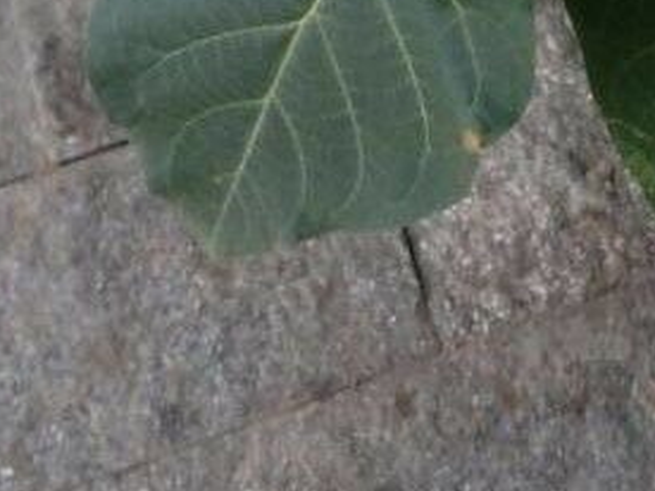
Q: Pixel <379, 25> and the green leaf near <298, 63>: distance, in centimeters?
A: Best guess: 2.3 centimeters.
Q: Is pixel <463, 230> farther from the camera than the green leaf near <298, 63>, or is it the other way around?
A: The more distant is pixel <463, 230>.
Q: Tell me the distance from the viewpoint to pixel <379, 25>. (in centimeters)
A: It's about 69.9 centimeters away.
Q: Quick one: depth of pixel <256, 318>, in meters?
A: That's 0.914 meters.
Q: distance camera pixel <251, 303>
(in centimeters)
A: The depth is 91.6 centimeters.
